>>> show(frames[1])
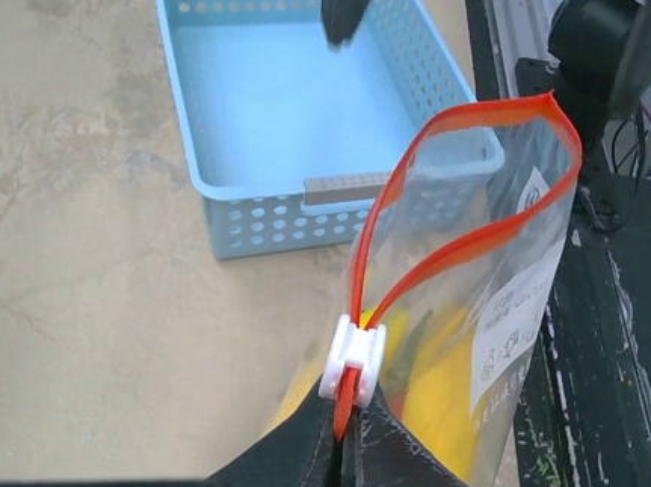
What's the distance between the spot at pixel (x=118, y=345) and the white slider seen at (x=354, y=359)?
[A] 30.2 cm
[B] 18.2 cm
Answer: [A]
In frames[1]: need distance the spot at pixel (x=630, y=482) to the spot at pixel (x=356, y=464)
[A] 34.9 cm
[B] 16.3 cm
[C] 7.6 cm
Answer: [A]
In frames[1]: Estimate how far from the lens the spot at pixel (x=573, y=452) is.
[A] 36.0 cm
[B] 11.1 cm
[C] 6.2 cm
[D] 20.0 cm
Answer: [A]
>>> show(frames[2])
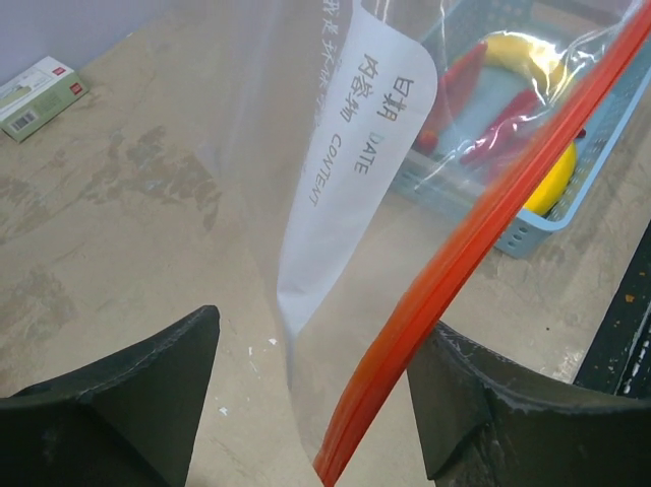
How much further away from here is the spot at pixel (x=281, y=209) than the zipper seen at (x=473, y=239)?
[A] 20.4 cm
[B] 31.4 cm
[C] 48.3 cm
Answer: [B]
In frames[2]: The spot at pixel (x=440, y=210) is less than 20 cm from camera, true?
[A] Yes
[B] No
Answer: [B]
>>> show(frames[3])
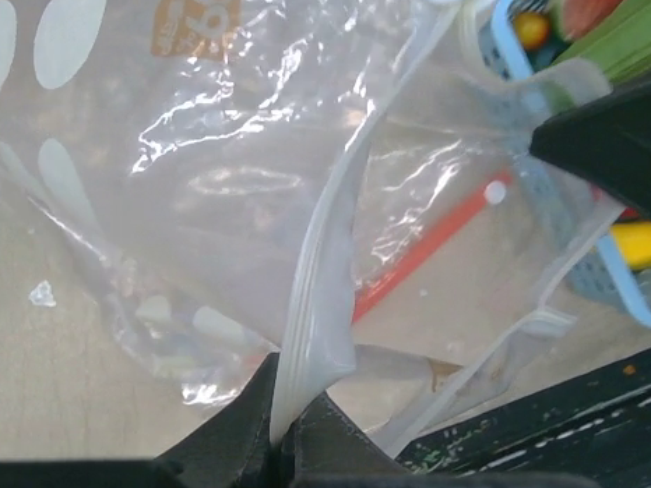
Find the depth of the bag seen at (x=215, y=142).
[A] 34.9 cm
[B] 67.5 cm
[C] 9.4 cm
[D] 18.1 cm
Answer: [A]
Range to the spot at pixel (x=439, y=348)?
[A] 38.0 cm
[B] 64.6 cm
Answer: [A]
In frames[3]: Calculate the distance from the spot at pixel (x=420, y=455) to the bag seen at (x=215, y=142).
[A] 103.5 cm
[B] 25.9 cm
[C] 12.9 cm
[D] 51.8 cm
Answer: [B]
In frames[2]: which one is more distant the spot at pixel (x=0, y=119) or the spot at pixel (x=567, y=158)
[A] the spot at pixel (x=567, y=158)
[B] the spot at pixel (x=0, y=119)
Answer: [B]
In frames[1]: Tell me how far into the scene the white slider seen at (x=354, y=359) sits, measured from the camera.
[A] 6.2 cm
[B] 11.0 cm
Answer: [B]
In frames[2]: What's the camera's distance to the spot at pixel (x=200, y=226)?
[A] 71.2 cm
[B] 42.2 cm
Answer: [B]
